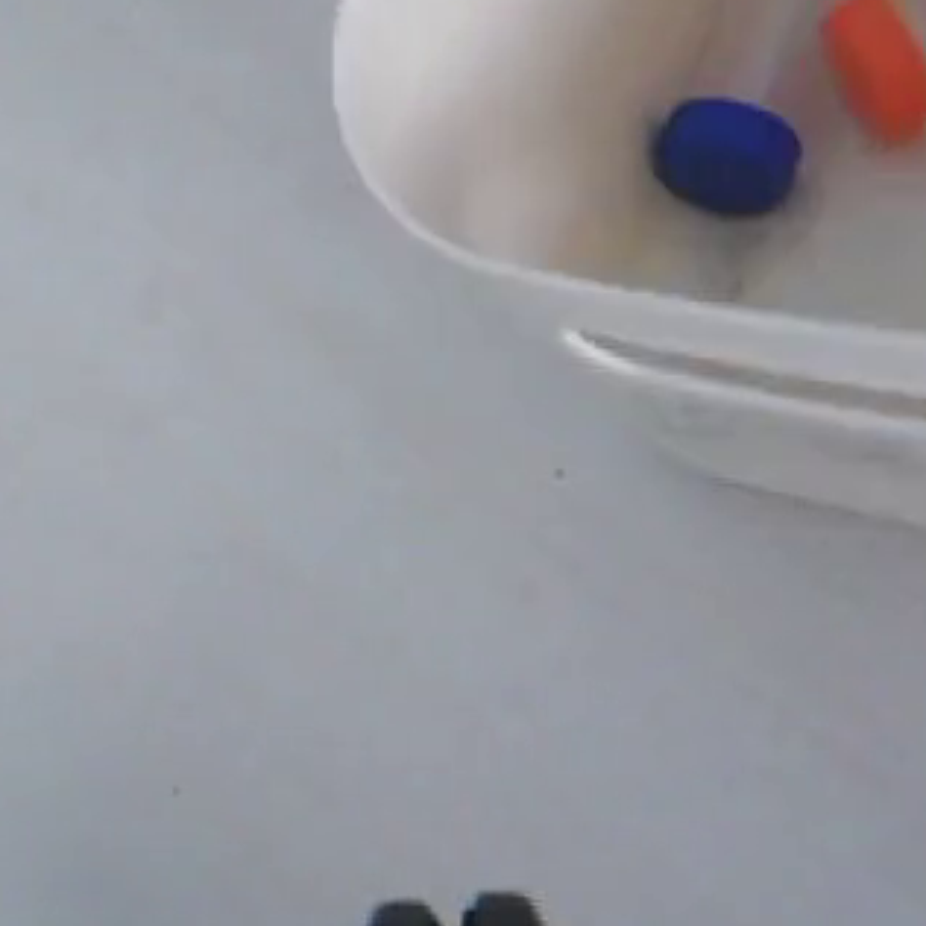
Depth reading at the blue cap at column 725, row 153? 0.34 meters
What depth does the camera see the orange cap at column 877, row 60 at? 0.35 meters
